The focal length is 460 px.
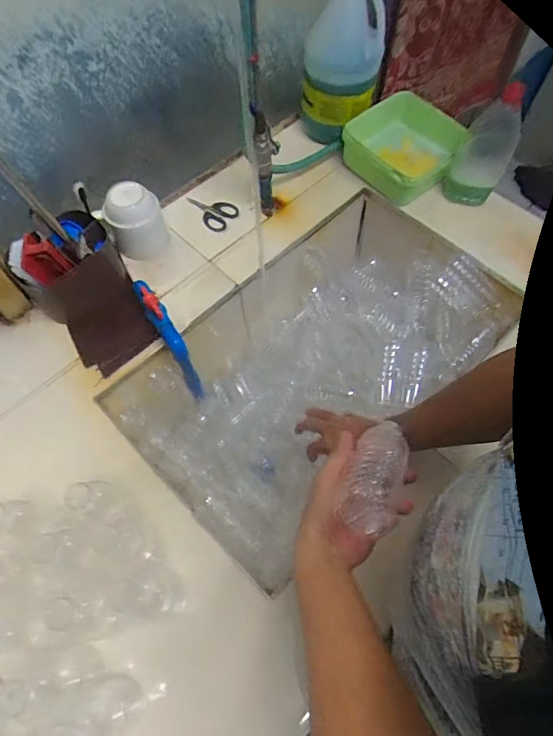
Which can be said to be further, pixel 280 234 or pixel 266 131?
pixel 280 234

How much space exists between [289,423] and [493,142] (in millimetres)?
680

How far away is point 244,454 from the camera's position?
863 millimetres

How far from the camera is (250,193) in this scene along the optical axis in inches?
38.62

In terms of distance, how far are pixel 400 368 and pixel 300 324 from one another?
0.832ft

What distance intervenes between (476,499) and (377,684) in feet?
0.54

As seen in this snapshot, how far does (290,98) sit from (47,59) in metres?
0.62

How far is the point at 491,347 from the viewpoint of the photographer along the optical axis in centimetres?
82.2

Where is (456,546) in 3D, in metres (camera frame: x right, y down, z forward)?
(0.145, 0.144, 0.367)

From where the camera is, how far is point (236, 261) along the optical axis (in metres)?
0.88

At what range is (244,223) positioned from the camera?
0.93 meters

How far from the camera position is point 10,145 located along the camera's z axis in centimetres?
66.4

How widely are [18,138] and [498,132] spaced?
2.756ft

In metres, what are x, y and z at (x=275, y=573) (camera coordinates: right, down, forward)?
(-0.001, 0.277, 0.616)

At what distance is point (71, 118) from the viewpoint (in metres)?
0.71

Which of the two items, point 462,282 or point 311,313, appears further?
point 311,313

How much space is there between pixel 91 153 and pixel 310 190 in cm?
43.6

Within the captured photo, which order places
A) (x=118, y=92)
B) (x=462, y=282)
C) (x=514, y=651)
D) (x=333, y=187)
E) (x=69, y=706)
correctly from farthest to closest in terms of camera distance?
(x=333, y=187)
(x=462, y=282)
(x=118, y=92)
(x=69, y=706)
(x=514, y=651)

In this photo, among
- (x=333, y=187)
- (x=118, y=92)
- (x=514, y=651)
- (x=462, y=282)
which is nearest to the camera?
(x=514, y=651)

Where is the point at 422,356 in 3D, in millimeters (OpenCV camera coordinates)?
(268, -21, 838)

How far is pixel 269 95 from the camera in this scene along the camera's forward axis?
40.43 inches

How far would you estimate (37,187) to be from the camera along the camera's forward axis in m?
0.74

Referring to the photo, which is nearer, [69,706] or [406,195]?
[69,706]
